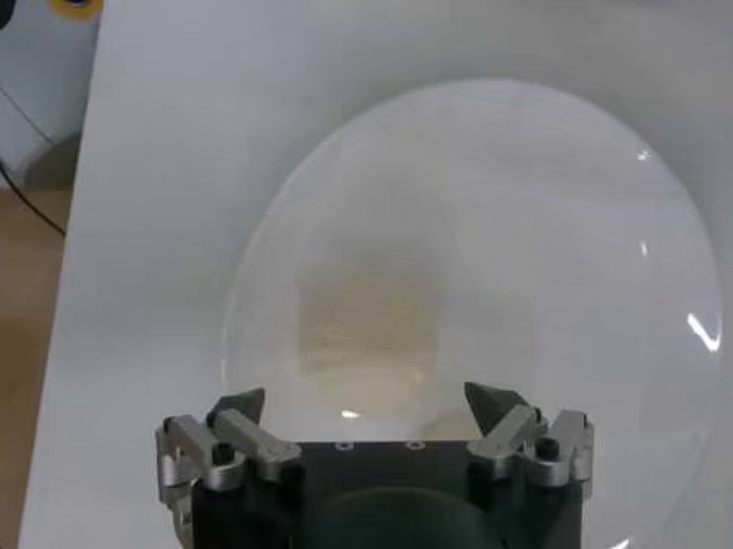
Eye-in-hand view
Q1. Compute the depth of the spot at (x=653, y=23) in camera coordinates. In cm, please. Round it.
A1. The camera is 33 centimeters from the spot at (x=653, y=23).

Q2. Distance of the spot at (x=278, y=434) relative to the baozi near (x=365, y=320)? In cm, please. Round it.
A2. Just about 8 centimeters.

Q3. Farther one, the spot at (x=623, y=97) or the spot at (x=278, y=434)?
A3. The spot at (x=623, y=97) is further away.

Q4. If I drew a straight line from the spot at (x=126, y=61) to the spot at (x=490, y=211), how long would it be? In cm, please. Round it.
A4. Estimated: 22 centimeters.

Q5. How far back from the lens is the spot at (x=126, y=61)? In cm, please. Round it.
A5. Maybe 26 centimeters.

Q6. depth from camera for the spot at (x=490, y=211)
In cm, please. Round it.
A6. Close to 30 centimeters.

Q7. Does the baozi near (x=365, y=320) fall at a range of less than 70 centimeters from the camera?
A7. yes

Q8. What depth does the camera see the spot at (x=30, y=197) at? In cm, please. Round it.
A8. That's 92 centimeters.

